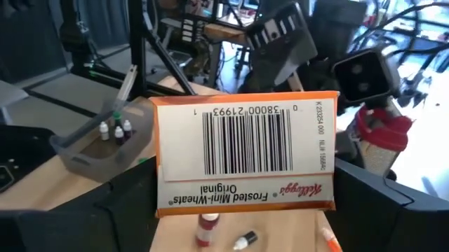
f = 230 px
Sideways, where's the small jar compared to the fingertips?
left: 3.4 cm
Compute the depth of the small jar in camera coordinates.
35.6 cm
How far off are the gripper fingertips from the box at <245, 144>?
3.1 cm
